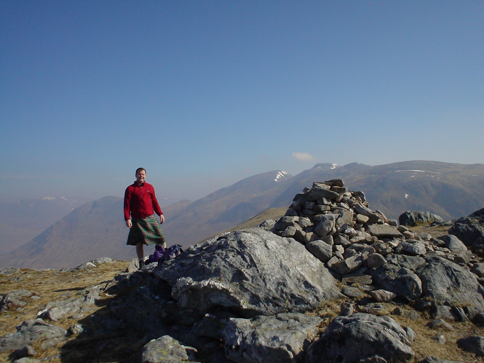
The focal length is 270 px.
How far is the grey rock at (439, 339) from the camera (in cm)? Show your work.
Edge pixels: (431, 338), (445, 338)
True span ≈ 27.3 cm
Span in pixels = 445 - 431 = 14 px
Depth = focal length * true span / span in pixels = 270 * 27.3 / 14 = 526.5 cm
